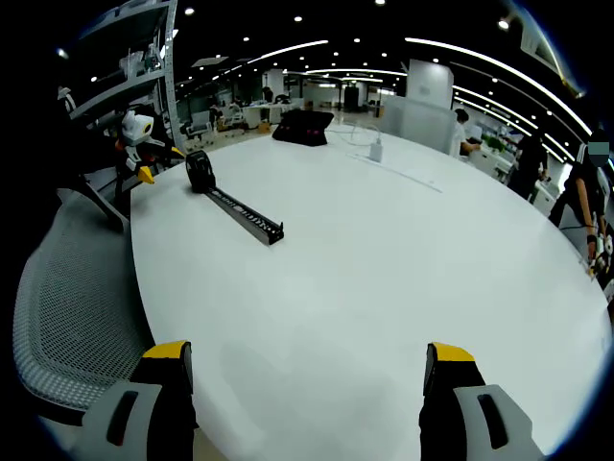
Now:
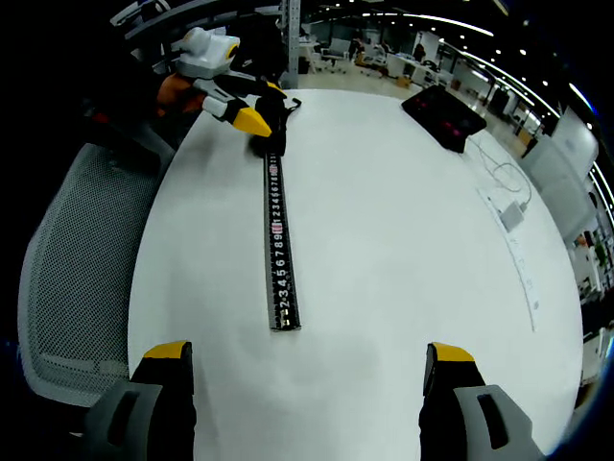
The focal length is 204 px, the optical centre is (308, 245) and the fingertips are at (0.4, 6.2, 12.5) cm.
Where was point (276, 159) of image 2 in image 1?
[214, 188]
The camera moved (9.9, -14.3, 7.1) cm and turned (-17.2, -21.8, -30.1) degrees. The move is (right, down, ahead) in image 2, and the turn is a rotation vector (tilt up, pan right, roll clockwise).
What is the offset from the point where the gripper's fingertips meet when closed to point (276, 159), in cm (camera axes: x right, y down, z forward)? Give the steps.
In image 1: (214, 188)
Lens distortion: too large to triangulate
Estimated depth ≈ 25.8 cm
Right of the camera ≈ -4.3 cm
Down from the camera ≈ -11.6 cm
Offset = (right, down, depth) - fingertips = (-4.3, -11.6, 25.8) - (0.4, 6.2, 12.5) = (-4.7, -17.8, 13.3) cm
Would closing now pinch that exact spot? no
